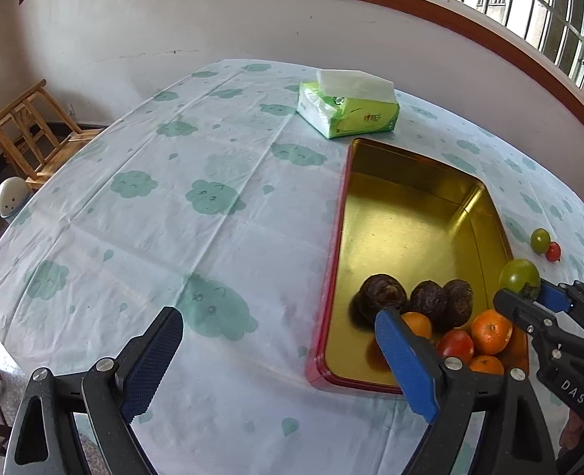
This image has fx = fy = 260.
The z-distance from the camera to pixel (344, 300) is 19.8 cm.
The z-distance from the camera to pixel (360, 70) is 69.2 cm.
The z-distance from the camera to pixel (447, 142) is 39.7 cm.
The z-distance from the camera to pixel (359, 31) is 59.5 cm.
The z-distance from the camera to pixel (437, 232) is 25.4 cm.
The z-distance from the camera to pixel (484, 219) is 24.0 cm.
